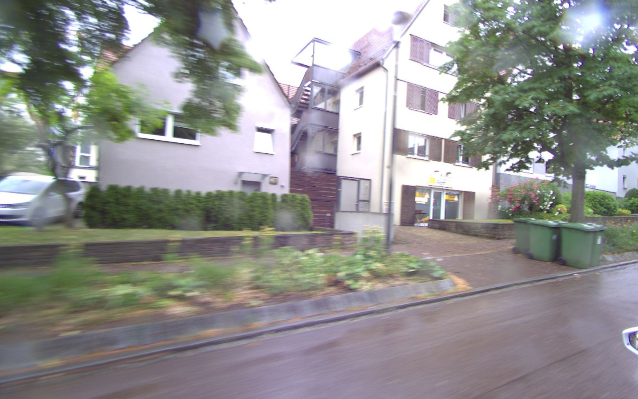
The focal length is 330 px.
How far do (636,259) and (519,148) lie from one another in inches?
199

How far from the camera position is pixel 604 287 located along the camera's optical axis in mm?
6068

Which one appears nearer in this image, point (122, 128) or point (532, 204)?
point (122, 128)

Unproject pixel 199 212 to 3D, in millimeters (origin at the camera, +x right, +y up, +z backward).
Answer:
(-4337, -380, -11672)

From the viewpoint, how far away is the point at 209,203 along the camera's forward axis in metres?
11.5

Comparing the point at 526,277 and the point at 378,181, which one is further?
the point at 378,181

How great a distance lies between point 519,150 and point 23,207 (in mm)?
18881

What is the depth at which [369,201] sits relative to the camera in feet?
58.2

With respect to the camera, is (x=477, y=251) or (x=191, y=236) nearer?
(x=191, y=236)

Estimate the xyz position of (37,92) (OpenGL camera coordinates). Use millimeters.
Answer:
(-5374, 1986, -6193)

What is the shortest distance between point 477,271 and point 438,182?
1311cm

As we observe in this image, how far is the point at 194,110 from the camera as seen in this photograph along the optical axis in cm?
621

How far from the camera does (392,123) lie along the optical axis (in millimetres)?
7151

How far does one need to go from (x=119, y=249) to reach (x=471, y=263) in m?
7.97

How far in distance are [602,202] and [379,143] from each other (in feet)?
51.9

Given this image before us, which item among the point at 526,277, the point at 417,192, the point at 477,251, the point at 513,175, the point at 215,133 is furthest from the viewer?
the point at 513,175

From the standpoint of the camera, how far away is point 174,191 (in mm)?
11390

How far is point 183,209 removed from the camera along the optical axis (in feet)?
37.6

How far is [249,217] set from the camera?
11315 millimetres

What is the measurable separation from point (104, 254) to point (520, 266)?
924 cm

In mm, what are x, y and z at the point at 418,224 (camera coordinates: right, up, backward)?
(5194, -1149, -17532)

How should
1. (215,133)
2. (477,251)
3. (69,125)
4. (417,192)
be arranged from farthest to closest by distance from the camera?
(417,192) → (69,125) → (477,251) → (215,133)

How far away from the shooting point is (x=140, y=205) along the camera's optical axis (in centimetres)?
1080
